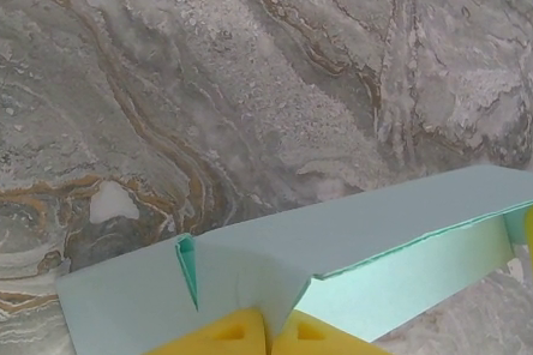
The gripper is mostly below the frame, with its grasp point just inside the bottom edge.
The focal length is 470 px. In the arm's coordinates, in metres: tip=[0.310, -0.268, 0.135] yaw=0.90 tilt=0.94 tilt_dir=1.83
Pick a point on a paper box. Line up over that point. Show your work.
Paper box: at (349, 246)
Where the gripper would land: (99, 316)
Offset right in the picture ≈ 0.015 m
Offset up in the picture ≈ 0.018 m
Picture right, in the arm's axes = (cos(yaw), sin(yaw)) = (cos(0.90), sin(0.90)) = (0.622, 0.783)
Picture up, in the arm's axes = (-sin(yaw), cos(yaw)) = (-0.783, 0.622)
Move = offset right * picture right + offset up * picture up = 0.015 * (0.622, 0.783) + 0.018 * (-0.783, 0.622) = (-0.005, 0.023) m
New position = tip + move = (0.310, -0.268) + (-0.005, 0.023) = (0.305, -0.245) m
Length of the move = sqrt((-0.005)^2 + 0.023^2) = 0.024 m
Lined up before the move (within 0.02 m)? 0.024 >= 0.02, so no
